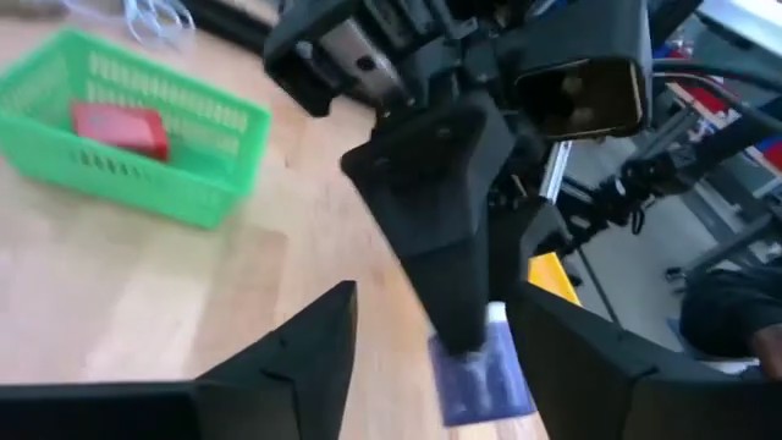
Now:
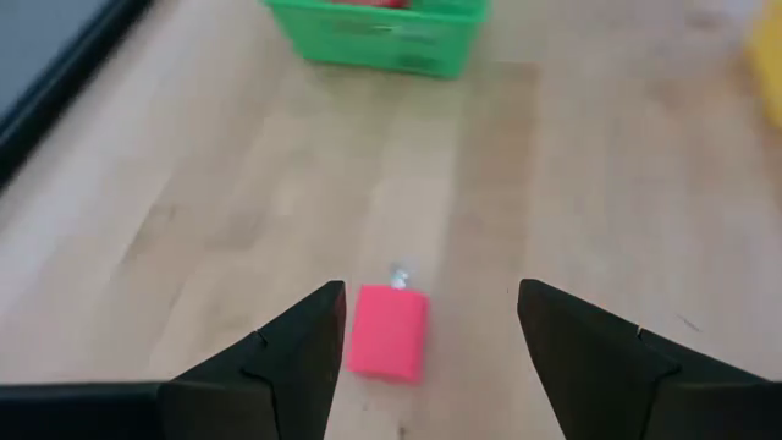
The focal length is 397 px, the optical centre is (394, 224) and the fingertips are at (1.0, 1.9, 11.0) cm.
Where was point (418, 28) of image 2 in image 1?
[189, 187]
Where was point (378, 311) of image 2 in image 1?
out of view
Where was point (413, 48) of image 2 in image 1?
[178, 199]
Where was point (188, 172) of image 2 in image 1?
out of view
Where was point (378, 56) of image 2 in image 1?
[137, 198]
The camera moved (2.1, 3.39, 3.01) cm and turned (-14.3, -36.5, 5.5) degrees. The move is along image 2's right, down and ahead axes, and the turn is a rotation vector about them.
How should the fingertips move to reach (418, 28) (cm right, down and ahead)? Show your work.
In image 1: (189, 187)
Lens distortion: small
Without the rotation = (189, 187) rotated by (14.3, 36.5, -5.5) degrees = (449, 96)
Shift in y = 96 - 28 = 68 px
Pixels from centre = 96 - 224 = -128 px
Depth = (focal length * move down - pixels from centre * move ahead) / shift = (397 * 3.39 - (-128) * 3.01) / 68 = (1345.83 - (-385.28)) / 68 = 1731.11 / 68 = 25.5 cm
Right of the camera = (x - centre x) * depth / focal length = (418 - 394) * 25.5 / 397 = 1.5 cm
Down from the camera = (y - centre y) * depth / focal length = (28 - 224) * 25.5 / 397 = -12.6 cm
Offset = (right, down, depth) - fingertips = (1.5, -12.6, 25.5) - (1.0, 1.9, 11.0) = (0.5, -14.5, 14.5) cm
Is that point where the fingertips would close? no
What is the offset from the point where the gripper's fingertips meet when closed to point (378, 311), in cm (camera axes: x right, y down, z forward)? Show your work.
In image 1: out of view, so can't triangulate
Depth ~ 18.2 cm
Right of the camera = (x - centre x) * depth / focal length = (378 - 394) * 18.2 / 397 = -0.7 cm
Down from the camera = (y - centre y) * depth / focal length = (311 - 224) * 18.2 / 397 = 4.0 cm
Offset = (right, down, depth) - fingertips = (-0.7, 4.0, 18.2) - (1.0, 1.9, 11.0) = (-1.7, 2.1, 7.2) cm
Is that point where the fingertips would close? no
